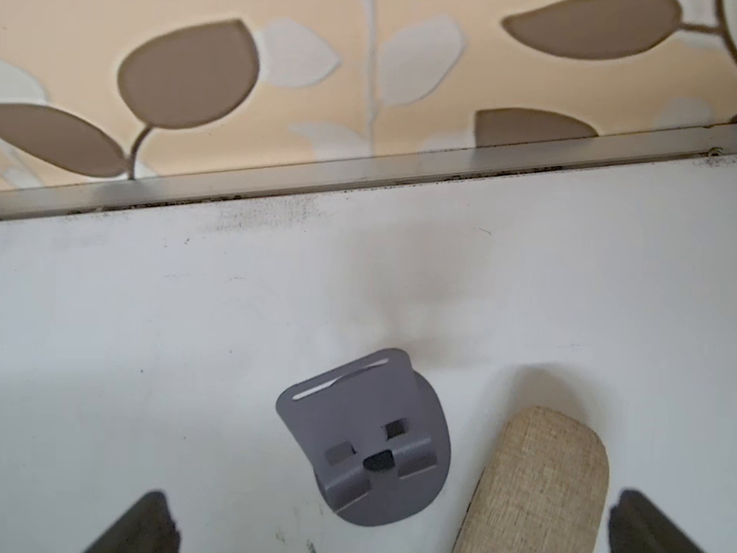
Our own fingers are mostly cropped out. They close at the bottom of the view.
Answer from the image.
What is the fingertip distance to the empty grey stand at [366, 440] in mm? Just the number. Answer: 152
